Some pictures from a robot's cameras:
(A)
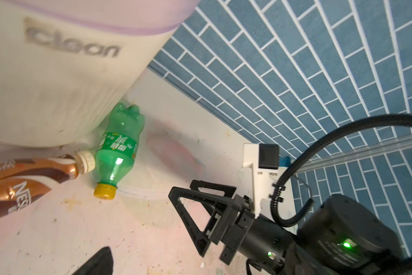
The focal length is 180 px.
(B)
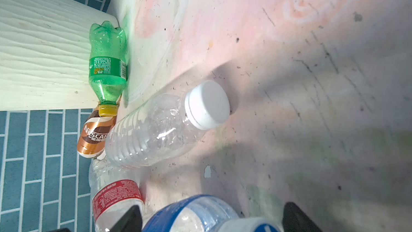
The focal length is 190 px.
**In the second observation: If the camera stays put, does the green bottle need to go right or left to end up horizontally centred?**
Right

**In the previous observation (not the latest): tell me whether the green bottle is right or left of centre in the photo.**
Left

